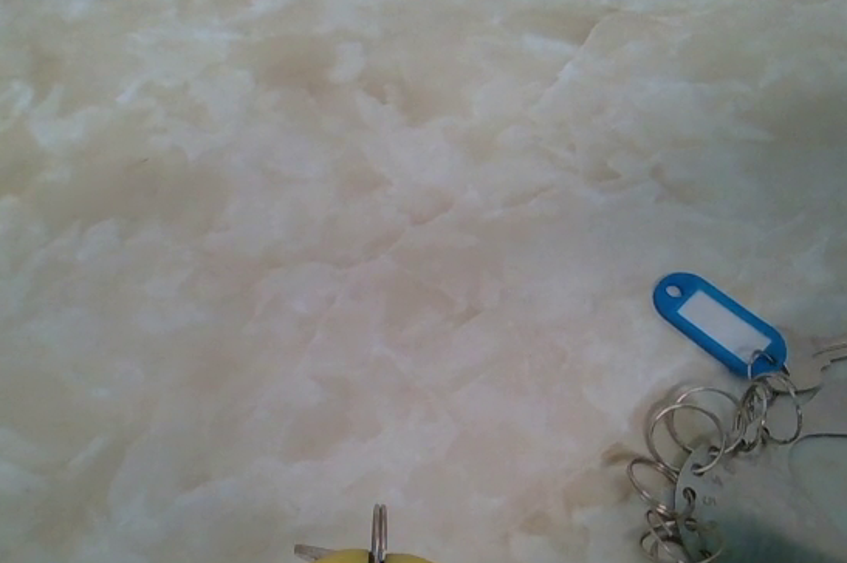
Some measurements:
Prompt: Moving the small metal key near (810,356) which way, right or left, would make it less off-centre in the picture?
Response: left

Prompt: Which image direction, right or left, takes a centred tool away from the blue-tagged key near (742,341)?
Response: left

